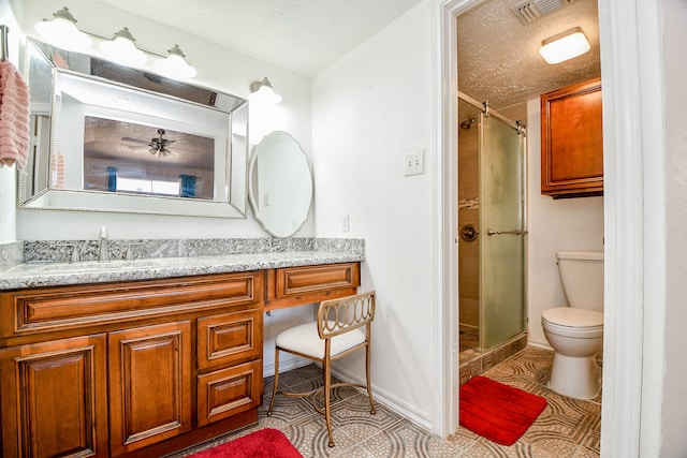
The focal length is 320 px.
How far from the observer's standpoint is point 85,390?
3.72 feet

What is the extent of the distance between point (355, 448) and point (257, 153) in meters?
1.75

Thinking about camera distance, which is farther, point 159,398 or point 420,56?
point 420,56

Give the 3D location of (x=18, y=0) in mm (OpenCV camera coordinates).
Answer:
(-1427, -1005, 1385)

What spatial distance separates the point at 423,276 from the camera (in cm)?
160

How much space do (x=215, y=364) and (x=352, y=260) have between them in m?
0.89

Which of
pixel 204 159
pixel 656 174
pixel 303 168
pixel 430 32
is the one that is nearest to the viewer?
pixel 656 174

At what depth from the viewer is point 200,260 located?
1.68 m

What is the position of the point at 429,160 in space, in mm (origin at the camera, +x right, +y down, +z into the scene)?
(425, -338, 1551)

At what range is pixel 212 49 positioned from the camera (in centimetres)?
193

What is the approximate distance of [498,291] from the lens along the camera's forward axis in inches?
96.1

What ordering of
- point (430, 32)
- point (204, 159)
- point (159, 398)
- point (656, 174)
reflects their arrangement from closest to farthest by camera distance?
point (656, 174) < point (159, 398) < point (430, 32) < point (204, 159)

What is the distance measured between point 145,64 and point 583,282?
314 cm

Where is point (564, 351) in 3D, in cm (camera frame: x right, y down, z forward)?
(133, 74, 190)

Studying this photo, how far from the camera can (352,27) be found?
178 cm

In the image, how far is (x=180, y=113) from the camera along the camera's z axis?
6.03ft

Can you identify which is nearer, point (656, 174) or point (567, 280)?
point (656, 174)

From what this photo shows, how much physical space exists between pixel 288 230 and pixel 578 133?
6.92 ft

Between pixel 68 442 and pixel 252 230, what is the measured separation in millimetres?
1292

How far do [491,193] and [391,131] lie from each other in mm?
1096

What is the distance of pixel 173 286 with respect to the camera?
50.6 inches

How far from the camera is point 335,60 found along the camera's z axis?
213 cm

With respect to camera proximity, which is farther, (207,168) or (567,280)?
(567,280)
